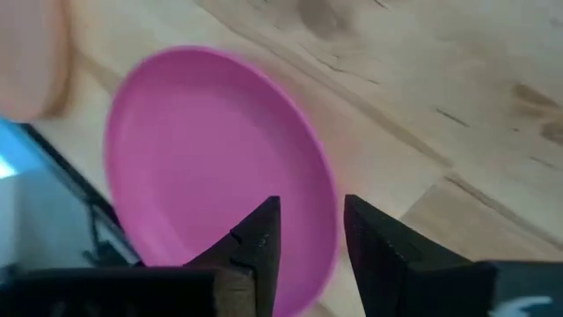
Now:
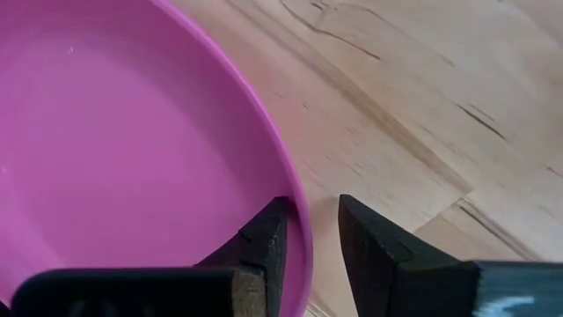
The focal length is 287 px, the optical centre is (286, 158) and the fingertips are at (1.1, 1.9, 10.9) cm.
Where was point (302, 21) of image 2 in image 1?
[326, 65]
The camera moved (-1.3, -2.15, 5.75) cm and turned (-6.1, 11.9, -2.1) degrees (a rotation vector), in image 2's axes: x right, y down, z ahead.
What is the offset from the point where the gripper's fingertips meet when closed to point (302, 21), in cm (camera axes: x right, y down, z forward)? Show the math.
Match in image 1: (326, 65)
Lens distortion: small
Corrected for the turn = (326, 65) rotated by (6.1, -11.9, 2.1) degrees = (271, 31)
Disparity in x = 271 - 302 = -31 px
Pixels from centre = 271 - 286 = -15 px
Depth = (focal length * move right - pixels from centre * move ahead) / disparity = (287 * (-1.3) - (-15) * 5.75) / (-31) = (-373.1 - (-86.25)) / (-31) = -286.85 / (-31) = 9.3 cm
Right of the camera = (x - centre x) * depth / focal length = (302 - 286) * 9.3 / 287 = 0.5 cm
Down from the camera = (y - centre y) * depth / focal length = (21 - 158) * 9.3 / 287 = -4.4 cm
From the fingertips = (right, down, depth) - fingertips = (0.5, -4.4, 9.3) - (1.1, 1.9, 10.9) = (-0.6, -6.3, -1.6) cm
Between the fingers? no
